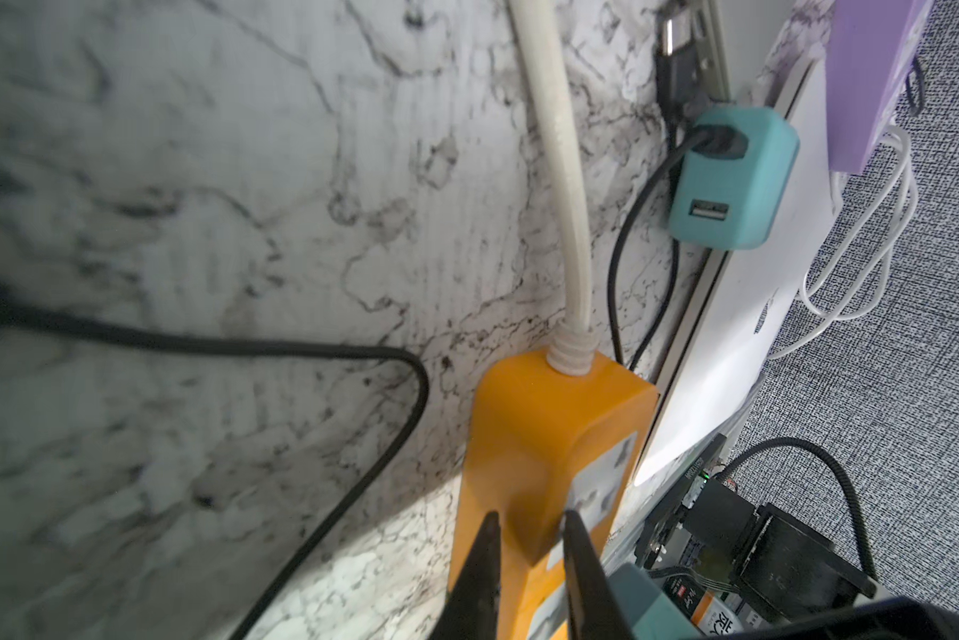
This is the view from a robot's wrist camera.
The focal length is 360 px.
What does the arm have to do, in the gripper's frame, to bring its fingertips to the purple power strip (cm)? Head 16.8 centimeters right, 13.0 centimeters up and 14.9 centimeters forward.
